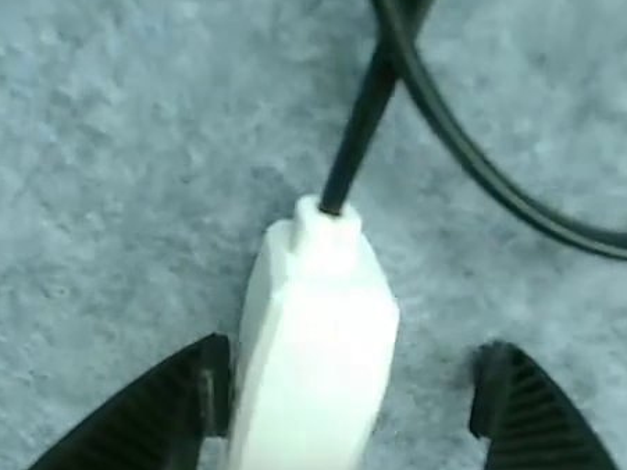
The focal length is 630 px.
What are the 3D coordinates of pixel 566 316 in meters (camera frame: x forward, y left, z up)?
(0.111, -0.043, -0.014)

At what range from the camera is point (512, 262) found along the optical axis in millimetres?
106

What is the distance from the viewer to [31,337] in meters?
0.130

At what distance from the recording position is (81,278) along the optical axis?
120 millimetres

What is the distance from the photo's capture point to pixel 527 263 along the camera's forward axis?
0.106 metres

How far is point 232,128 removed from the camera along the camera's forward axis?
0.100 meters

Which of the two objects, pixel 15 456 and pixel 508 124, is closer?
pixel 508 124

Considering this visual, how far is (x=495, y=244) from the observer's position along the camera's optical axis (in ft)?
0.345

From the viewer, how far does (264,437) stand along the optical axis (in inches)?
3.95

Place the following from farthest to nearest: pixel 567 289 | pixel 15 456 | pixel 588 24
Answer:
1. pixel 15 456
2. pixel 567 289
3. pixel 588 24

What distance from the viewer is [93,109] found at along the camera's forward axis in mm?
101

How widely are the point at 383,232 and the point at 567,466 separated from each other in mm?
43

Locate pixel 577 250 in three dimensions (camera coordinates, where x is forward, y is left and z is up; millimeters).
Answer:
(104, -42, -3)

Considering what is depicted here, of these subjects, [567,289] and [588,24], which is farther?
[567,289]

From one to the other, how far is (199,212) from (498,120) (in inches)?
2.01

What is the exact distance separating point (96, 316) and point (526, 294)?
0.081m

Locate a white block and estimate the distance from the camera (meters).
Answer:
(310, 426), 0.101 meters

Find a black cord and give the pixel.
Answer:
(373, 106)

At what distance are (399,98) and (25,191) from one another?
68 mm
